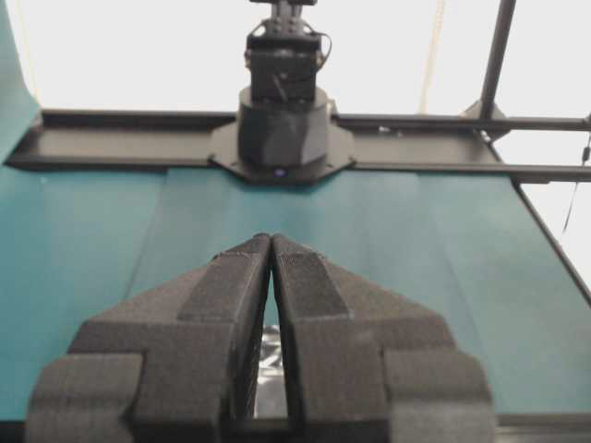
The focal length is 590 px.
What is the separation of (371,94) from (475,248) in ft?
1.721

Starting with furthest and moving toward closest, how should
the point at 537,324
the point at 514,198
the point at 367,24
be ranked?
the point at 367,24 > the point at 514,198 > the point at 537,324

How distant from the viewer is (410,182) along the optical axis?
31.10 inches

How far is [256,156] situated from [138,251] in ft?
0.719

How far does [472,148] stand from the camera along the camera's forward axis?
2.947 feet

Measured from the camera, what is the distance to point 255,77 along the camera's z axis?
71.8 cm

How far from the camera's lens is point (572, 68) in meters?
1.067

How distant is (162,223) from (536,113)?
2.234 ft

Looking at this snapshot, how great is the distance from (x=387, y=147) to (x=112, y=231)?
433mm

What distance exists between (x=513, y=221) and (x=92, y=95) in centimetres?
78.6

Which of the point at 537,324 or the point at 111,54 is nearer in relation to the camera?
the point at 537,324

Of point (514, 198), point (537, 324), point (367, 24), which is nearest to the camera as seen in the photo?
point (537, 324)

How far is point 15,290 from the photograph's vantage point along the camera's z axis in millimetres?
587

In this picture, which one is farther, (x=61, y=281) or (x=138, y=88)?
(x=138, y=88)

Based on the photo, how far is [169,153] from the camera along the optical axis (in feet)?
2.796

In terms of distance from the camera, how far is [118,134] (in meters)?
0.905

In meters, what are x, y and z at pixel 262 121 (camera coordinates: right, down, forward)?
(-0.028, -0.123, 0.750)

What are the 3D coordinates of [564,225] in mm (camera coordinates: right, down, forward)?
(342, 10, 716)

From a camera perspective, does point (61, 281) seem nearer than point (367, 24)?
Yes

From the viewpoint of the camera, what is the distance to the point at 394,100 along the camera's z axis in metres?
1.116

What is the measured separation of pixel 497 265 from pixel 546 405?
0.634ft

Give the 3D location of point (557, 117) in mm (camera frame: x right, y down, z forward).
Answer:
(455, -166, 976)

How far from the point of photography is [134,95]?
1106 mm
